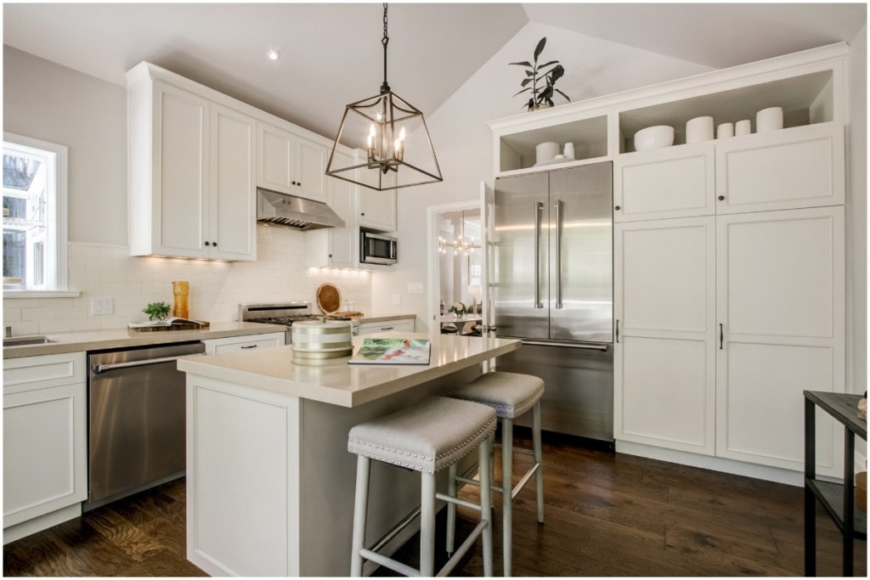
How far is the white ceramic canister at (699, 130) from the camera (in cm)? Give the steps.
Edges: (685, 130), (714, 130)
Real size ≈ 19.1 cm
Apparent size = 714 - 685 = 29 px
Focal length ≈ 420 px
Depth = focal length × real size / apparent size = 420 × 19.1 / 29 = 276.6 cm
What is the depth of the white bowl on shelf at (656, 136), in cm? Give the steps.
Edges: (633, 140), (674, 134)
Real size ≈ 28.9 cm
Apparent size = √((674 - 633)² + (140 - 134)²) = 41 px
Depth = focal length × real size / apparent size = 420 × 28.9 / 41 = 296.0 cm
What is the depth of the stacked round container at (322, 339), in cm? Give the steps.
Edges: (291, 339), (352, 338)
Real size ≈ 24.1 cm
Apparent size = √((352 - 291)² + (339 - 338)²) = 61 px
Depth = focal length × real size / apparent size = 420 × 24.1 / 61 = 165.9 cm
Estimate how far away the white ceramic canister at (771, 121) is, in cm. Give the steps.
Edges: (755, 120), (784, 120)
Real size ≈ 17.4 cm
Apparent size = 784 - 755 = 29 px
Depth = focal length × real size / apparent size = 420 × 17.4 / 29 = 252.0 cm
